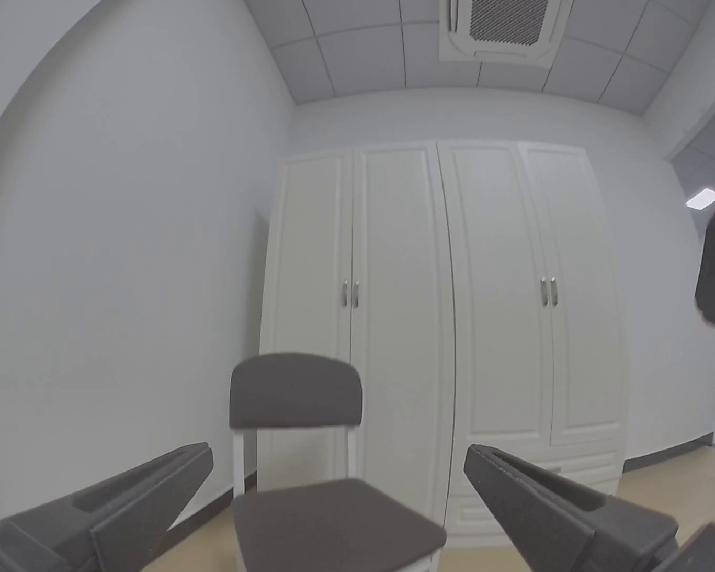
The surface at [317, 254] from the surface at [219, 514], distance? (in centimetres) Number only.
128.2

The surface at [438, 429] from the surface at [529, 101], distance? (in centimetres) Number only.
260.6

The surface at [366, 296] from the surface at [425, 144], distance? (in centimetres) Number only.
77.8

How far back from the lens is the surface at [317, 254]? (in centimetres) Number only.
115.4

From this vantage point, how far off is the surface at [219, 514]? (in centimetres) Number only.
87.9

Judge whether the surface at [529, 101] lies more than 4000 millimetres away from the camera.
No

